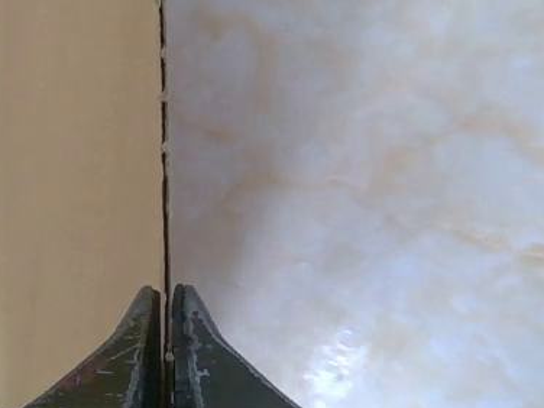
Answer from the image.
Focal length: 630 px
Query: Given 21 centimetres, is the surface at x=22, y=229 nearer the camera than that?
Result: No.
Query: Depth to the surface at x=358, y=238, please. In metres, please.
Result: Approx. 0.33 metres.
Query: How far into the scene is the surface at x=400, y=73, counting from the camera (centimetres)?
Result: Approx. 33 centimetres.
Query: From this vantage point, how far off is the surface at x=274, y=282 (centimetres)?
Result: Approx. 33 centimetres.
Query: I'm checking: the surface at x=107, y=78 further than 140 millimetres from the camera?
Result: Yes.
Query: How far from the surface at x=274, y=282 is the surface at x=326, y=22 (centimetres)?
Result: Approx. 14 centimetres.
